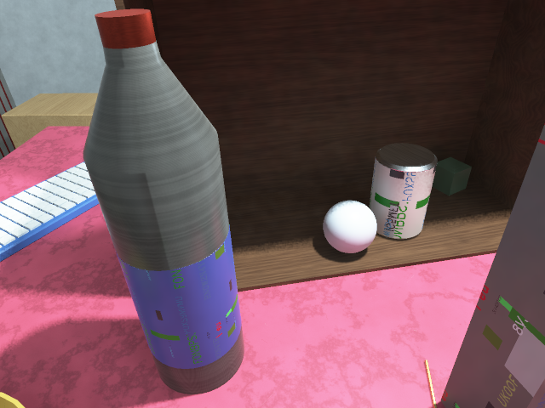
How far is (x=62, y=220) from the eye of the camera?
1.898 feet

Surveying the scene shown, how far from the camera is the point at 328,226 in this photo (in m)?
0.475

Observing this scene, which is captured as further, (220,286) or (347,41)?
(347,41)

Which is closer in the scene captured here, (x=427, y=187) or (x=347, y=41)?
(x=427, y=187)

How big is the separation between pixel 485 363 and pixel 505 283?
0.234ft

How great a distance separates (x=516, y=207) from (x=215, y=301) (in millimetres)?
216

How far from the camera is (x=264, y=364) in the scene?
1.240 feet

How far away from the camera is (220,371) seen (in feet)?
1.149

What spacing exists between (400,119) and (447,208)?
0.151m

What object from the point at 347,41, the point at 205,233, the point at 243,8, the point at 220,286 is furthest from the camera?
the point at 347,41

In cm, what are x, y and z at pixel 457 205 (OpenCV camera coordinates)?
(27.6, 0.2, 57.8)

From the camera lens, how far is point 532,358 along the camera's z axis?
0.768 ft

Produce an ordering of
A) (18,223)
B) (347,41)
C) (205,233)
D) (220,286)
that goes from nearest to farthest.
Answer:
(205,233) → (220,286) → (347,41) → (18,223)

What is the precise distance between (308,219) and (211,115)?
20.2 cm

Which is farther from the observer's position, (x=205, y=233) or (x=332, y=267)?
(x=332, y=267)

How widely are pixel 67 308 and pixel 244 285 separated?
20.5cm

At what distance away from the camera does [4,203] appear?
2.000 feet

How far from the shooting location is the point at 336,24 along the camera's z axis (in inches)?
19.75

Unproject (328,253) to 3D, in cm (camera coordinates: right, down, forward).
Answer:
(7.2, 6.4, 49.9)

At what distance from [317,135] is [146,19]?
1.294ft

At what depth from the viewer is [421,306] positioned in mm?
430

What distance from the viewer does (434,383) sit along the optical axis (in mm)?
355

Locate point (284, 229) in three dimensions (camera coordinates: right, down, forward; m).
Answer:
(0.017, 0.036, 0.544)
